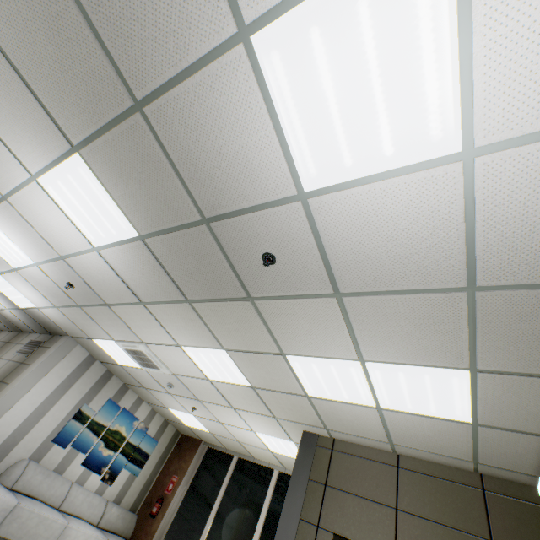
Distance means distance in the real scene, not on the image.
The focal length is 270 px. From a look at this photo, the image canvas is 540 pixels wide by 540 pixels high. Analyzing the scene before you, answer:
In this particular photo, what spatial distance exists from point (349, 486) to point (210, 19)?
216 inches

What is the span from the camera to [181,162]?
2211mm

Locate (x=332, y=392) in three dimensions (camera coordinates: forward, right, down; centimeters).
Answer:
(368, 86, 167)

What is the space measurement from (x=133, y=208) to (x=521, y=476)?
5480 mm

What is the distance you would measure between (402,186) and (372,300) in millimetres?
1054

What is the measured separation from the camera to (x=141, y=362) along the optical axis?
570 cm

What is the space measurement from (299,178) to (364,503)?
4519 millimetres

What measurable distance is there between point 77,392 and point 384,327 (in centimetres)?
758

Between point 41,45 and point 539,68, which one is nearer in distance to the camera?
point 539,68

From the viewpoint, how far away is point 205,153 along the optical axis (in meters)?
2.08

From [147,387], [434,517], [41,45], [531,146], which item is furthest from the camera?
[147,387]

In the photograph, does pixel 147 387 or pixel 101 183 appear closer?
pixel 101 183

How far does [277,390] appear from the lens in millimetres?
4266

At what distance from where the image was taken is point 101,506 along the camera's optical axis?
6727 millimetres

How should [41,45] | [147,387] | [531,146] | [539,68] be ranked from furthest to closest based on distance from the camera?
[147,387] → [41,45] → [531,146] → [539,68]

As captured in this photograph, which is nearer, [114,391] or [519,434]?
[519,434]

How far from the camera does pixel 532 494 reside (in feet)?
10.7

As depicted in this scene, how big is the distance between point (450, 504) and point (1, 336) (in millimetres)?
12429

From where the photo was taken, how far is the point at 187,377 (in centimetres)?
541

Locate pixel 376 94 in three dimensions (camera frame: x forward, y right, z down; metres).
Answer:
(1.47, 0.58, -0.95)

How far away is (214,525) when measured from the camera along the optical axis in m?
6.82

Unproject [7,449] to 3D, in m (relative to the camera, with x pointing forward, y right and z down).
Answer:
(5.54, -5.40, 3.68)

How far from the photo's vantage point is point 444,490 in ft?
11.8
